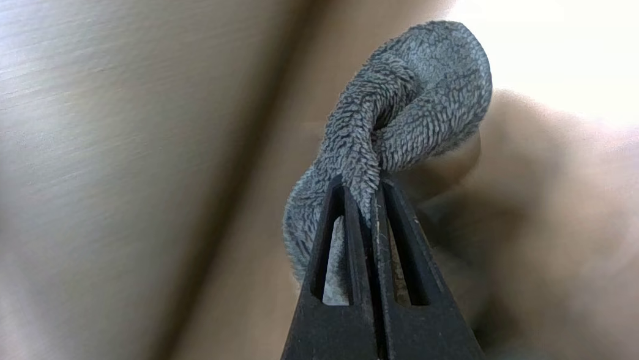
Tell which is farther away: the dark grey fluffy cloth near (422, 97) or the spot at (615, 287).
The spot at (615, 287), it's more distant.
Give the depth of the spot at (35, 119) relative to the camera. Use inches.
6.6 inches from the camera.
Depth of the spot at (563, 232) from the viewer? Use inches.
Looks like 6.7 inches.
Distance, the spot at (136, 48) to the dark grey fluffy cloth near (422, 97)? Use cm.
11.8 centimetres or so.
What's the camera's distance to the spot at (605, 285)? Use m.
Approximately 0.157 metres.
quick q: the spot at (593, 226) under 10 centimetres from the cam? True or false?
False
